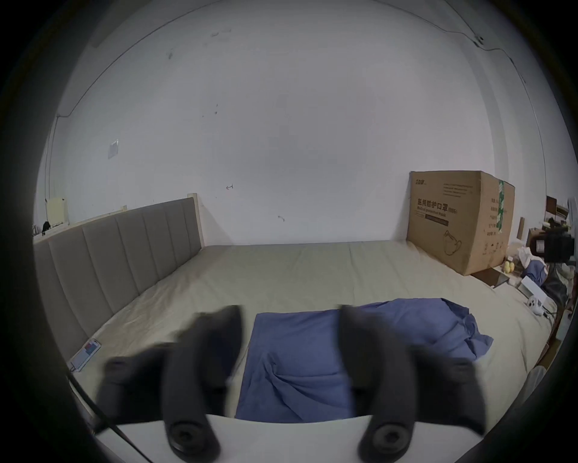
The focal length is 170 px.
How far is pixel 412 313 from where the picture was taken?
1.252ft

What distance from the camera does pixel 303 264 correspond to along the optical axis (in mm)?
805

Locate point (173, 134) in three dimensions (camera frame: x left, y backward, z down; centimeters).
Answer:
(86.8, -94.7, -73.0)

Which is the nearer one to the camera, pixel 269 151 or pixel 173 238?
pixel 173 238

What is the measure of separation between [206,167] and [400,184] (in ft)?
4.430

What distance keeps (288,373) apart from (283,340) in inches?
3.87

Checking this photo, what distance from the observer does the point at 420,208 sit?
906mm

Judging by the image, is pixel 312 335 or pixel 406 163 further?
pixel 406 163

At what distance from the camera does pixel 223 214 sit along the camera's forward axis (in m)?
1.104

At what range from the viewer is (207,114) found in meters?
0.915

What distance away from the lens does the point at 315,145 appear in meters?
0.965

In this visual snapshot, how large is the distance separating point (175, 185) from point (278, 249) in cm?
90.5

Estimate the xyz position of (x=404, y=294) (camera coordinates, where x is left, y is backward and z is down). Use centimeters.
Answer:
(-41.4, -49.9, 22.7)

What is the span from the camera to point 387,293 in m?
0.524

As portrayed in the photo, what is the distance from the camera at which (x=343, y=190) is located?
1.033 m

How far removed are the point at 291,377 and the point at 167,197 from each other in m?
1.358

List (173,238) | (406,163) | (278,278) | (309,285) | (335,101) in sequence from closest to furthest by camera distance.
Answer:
(309,285) < (278,278) < (173,238) < (335,101) < (406,163)

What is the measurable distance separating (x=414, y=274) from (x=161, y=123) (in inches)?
75.49

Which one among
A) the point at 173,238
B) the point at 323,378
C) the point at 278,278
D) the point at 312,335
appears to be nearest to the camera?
the point at 323,378

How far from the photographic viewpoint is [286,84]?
849 mm

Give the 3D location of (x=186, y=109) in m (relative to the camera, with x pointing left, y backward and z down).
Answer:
(0.760, -0.897, -0.904)

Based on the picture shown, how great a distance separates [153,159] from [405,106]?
1963 millimetres

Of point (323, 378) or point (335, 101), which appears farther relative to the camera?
point (335, 101)
